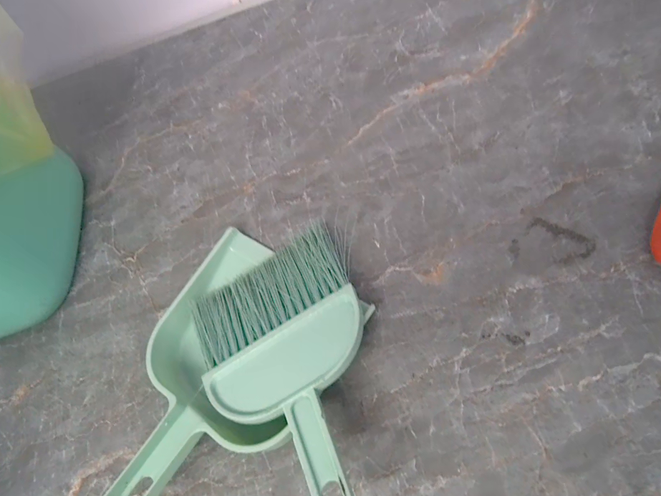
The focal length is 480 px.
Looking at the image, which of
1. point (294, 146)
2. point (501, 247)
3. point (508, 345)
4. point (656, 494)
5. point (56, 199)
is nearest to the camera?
point (656, 494)

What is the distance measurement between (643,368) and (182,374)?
302 mm

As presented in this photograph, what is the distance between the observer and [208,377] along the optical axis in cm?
32.5

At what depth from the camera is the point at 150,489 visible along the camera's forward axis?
0.314m

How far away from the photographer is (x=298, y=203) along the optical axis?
39.6 centimetres

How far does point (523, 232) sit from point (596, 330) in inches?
2.84

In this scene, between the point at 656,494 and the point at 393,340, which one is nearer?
the point at 656,494

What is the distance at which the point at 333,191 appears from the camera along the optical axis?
387 millimetres

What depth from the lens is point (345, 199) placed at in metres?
0.379

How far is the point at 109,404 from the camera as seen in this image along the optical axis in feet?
1.276

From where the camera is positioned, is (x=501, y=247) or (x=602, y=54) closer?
(x=501, y=247)

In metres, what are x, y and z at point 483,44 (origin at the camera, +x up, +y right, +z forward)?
(0.148, 0.120, 0.388)

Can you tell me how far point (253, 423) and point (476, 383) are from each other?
5.72 inches

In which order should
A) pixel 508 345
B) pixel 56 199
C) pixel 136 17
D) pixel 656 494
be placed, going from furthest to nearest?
pixel 136 17, pixel 56 199, pixel 508 345, pixel 656 494

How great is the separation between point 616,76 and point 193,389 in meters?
0.362

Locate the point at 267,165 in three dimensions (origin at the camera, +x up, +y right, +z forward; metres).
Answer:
(0.066, -0.054, 0.424)

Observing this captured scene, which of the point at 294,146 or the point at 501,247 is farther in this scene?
the point at 294,146

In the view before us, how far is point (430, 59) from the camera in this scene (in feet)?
1.318

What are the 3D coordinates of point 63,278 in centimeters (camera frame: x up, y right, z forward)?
(-2.7, -24.8, 44.6)

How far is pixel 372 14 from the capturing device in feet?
1.461

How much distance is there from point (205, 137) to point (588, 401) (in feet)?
1.230

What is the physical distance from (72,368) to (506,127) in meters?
0.402

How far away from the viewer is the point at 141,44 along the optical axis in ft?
1.877
